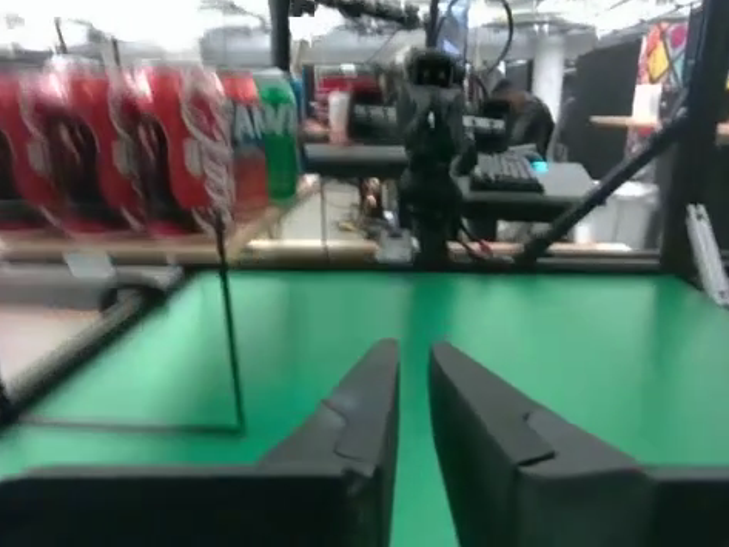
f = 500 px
### Jaw opening for the red Coca-Cola can located at 184,128?
A) 13.4 cm
B) 6.0 cm
C) 20.0 cm
D) 8.9 cm
B

### What's the distance from my viewpoint to the red Coca-Cola can located at 184,128?
A) 48.3 cm
B) 32.8 cm
C) 22.3 cm
B

### The red Coca-Cola can located at 184,128 length?
A) 5.6 cm
B) 11.3 cm
B

